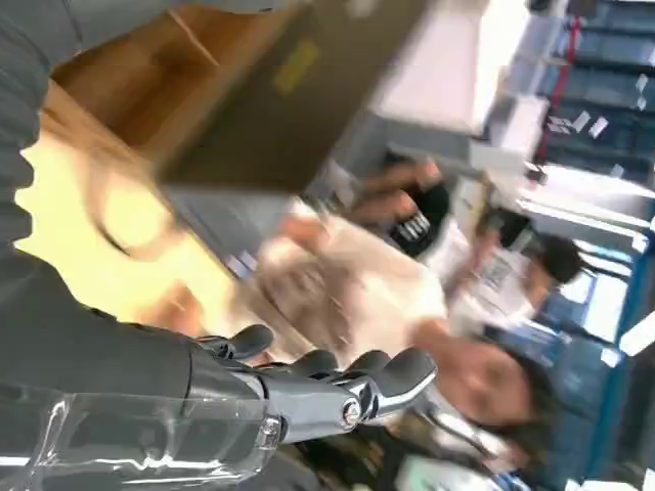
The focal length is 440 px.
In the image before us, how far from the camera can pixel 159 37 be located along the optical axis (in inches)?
13.23

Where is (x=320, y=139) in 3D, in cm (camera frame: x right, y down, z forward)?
(-0.6, -9.3, 38.9)

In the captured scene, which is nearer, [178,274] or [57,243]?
[57,243]

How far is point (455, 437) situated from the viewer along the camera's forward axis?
1822mm

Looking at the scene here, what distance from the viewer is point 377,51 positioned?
0.43 meters

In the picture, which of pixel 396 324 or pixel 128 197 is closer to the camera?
pixel 128 197

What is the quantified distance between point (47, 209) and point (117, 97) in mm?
129

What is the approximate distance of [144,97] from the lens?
368mm

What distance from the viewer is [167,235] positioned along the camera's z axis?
1.785 ft

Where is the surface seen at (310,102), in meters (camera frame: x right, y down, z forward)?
(-0.017, -0.142, 0.440)

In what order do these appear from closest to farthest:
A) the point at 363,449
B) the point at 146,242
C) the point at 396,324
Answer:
the point at 146,242 < the point at 396,324 < the point at 363,449

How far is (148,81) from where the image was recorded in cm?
36.5

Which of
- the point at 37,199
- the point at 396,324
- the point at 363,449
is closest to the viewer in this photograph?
the point at 37,199

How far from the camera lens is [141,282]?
533 mm

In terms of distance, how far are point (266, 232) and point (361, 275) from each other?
348mm

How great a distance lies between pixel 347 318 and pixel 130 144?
0.69 m

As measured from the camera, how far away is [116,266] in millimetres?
489

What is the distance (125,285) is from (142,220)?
80mm

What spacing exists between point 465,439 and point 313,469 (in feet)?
2.26

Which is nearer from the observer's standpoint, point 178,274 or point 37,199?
point 37,199

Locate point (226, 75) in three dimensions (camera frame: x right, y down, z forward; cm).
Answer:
(-8.2, -13.8, 35.8)

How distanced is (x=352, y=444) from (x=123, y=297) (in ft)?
5.63

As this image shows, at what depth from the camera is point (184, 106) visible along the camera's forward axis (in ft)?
1.14
